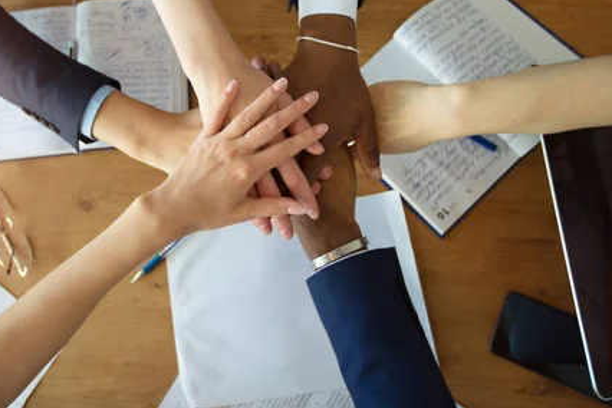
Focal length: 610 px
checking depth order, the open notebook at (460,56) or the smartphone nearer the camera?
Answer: Closer: the smartphone
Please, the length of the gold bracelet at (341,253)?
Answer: around 6.3 centimetres
